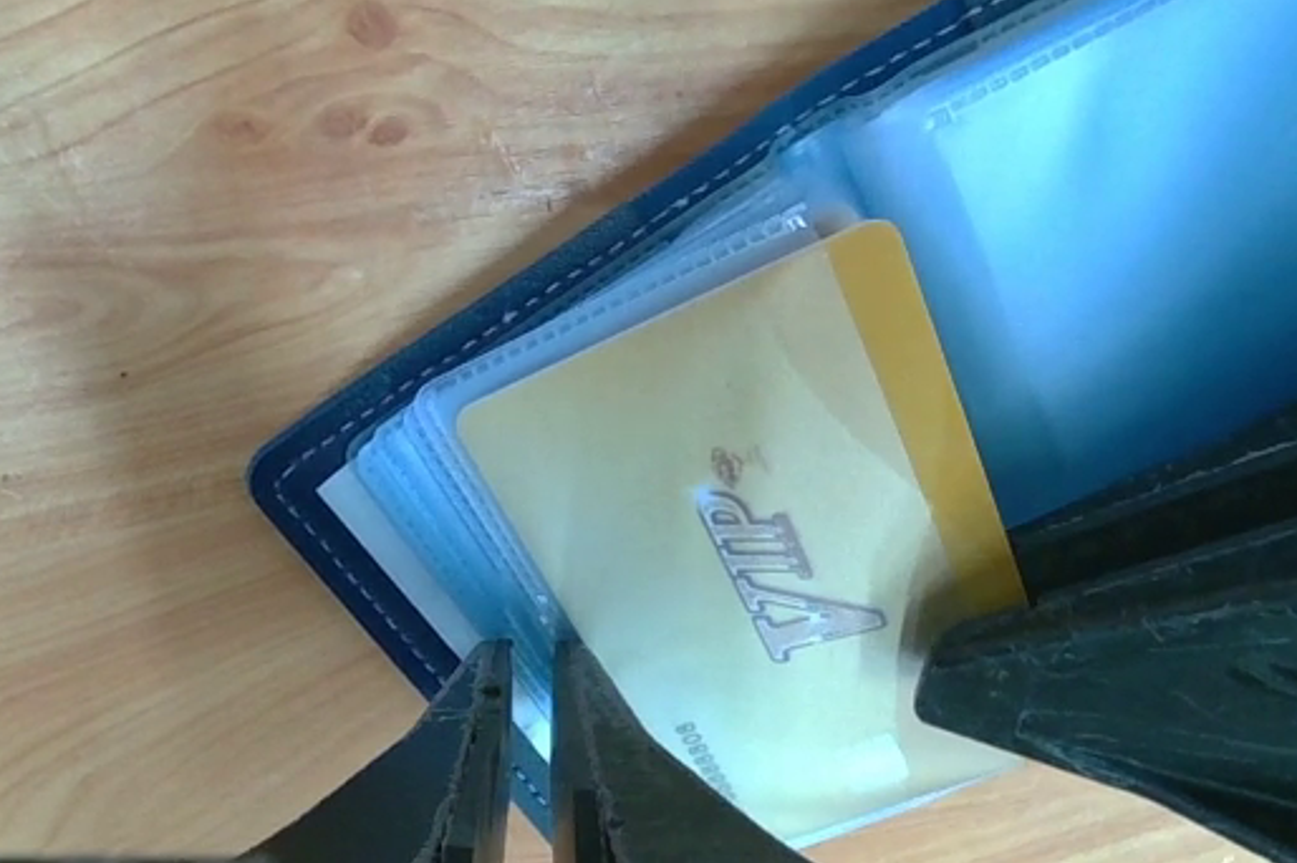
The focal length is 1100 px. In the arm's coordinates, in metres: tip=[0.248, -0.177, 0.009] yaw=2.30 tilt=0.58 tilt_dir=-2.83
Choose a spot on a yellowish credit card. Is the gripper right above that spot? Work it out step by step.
Yellowish credit card: at (727, 468)
Spot straight below the gripper: (516, 644)
Error right in the picture ≈ 0.020 m
Error up in the picture ≈ 0.032 m
Picture right, in the arm's axes = (cos(yaw), sin(yaw)) = (cos(2.30), sin(2.30)) = (-0.666, 0.746)
Picture up, in the arm's axes = (-sin(yaw), cos(yaw)) = (-0.746, -0.666)
Move = error right × picture right + error up × picture up = 0.020 × (-0.666, 0.746) + 0.032 × (-0.746, -0.666) = (-0.037, -0.006) m
Goal = tip + move = (0.248, -0.177) + (-0.037, -0.006) = (0.211, -0.183) m
Distance to move = √((-0.037)² + (-0.006)²) = 0.037 m
Lined up (within 0.02 m)? 0.037 ≥ 0.02, so no
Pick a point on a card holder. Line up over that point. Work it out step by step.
Card holder: at (1121, 210)
Spot straight below the gripper: (516, 644)
Error right in the picture ≈ 0.064 m
Error up in the picture ≈ 0.061 m
Picture right, in the arm's axes = (cos(yaw), sin(yaw)) = (cos(2.30), sin(2.30)) = (-0.666, 0.746)
Picture up, in the arm's axes = (-sin(yaw), cos(yaw)) = (-0.746, -0.666)
Move = error right × picture right + error up × picture up = 0.064 × (-0.666, 0.746) + 0.061 × (-0.746, -0.666) = (-0.088, 0.007) m
Goal = tip + move = (0.248, -0.177) + (-0.088, 0.007) = (0.160, -0.170) m
Distance to move = √((-0.088)² + 0.007²) = 0.088 m
Lined up to begin with (within 0.02 m)? 0.088 ≥ 0.02, so no
